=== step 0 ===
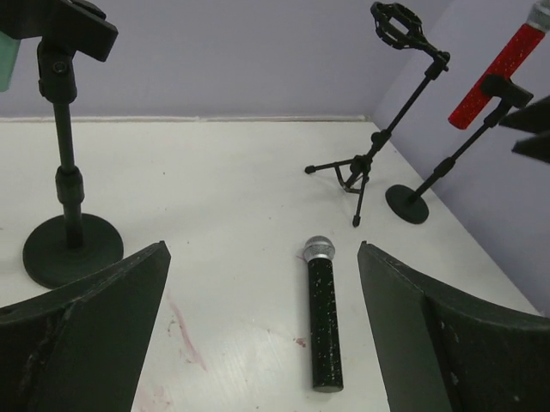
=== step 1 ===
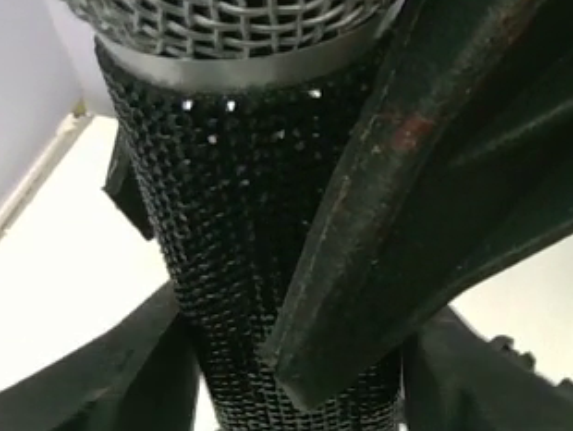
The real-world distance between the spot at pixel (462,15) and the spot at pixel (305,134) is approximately 2.1 centimetres.
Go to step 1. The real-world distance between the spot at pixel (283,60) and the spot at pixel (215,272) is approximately 3.4 centimetres.
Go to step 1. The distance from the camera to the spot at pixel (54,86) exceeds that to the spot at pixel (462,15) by 73.4 centimetres.
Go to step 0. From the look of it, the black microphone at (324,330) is 45.4 centimetres from the camera.
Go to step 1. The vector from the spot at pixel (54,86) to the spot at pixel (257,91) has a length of 78.3 centimetres.
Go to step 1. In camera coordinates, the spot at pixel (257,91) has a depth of 7.7 centimetres.
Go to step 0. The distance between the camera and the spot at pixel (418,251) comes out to 69.3 centimetres.
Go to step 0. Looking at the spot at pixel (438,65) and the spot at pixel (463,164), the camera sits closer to the spot at pixel (438,65).
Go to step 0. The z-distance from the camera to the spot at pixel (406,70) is 91.7 centimetres.
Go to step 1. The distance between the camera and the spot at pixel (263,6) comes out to 6.8 centimetres.
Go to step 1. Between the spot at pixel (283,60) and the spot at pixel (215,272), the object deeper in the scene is the spot at pixel (215,272).
